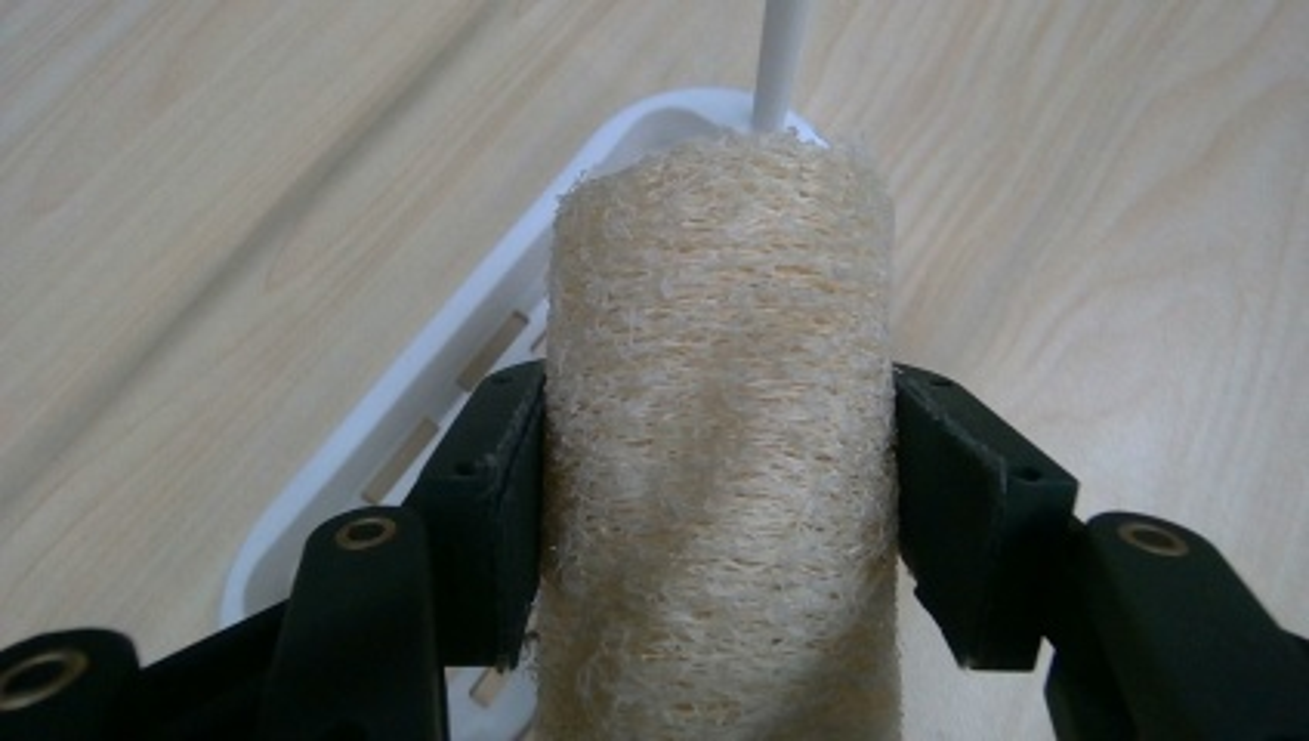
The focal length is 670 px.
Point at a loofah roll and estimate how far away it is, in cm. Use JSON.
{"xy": [714, 619], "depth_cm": 6.1}
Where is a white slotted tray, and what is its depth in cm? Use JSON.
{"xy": [483, 331], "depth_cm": 15.3}
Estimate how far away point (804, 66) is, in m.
0.180
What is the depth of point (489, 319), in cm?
15.3
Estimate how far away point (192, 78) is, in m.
0.185
